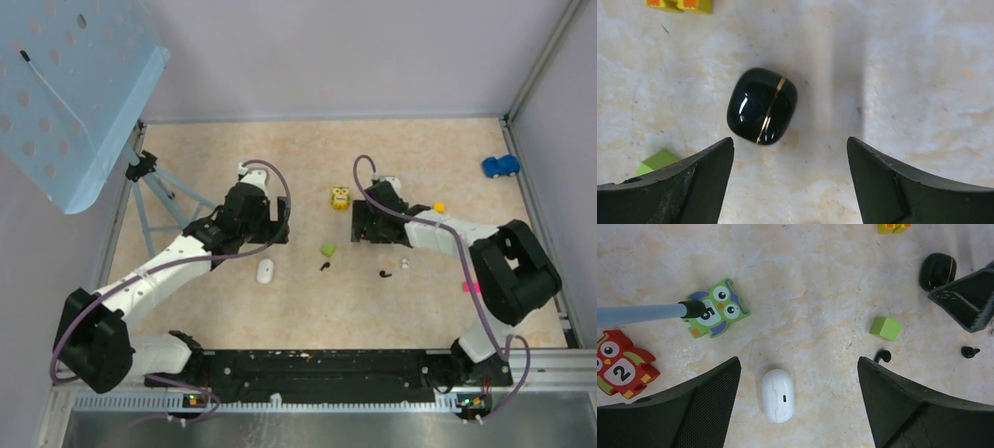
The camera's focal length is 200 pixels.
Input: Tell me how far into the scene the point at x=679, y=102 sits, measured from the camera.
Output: 0.166 m or so.
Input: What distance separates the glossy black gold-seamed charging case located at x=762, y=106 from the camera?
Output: The glossy black gold-seamed charging case located at x=762, y=106 sits about 0.130 m away.
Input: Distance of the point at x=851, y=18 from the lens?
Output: Estimated at 0.135 m.
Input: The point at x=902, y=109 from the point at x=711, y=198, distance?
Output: About 0.139 m, straight-line.
